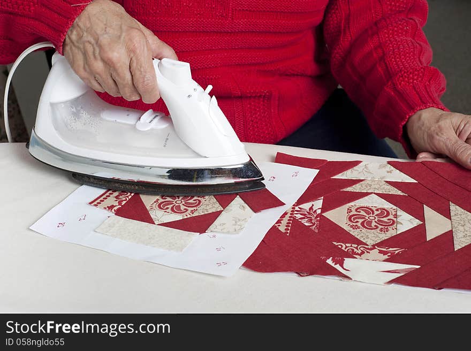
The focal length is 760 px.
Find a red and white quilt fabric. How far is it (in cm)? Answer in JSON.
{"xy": [189, 210], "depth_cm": 80.9}
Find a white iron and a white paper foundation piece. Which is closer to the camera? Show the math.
White iron: pixel (142, 137), depth ≈ 86.0 cm
White paper foundation piece: pixel (199, 248), depth ≈ 74.7 cm
Compare the depths: 74.7 < 86.0
Closer: white paper foundation piece
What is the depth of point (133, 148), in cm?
85.5
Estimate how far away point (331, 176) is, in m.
0.857
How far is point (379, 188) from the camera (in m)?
0.833
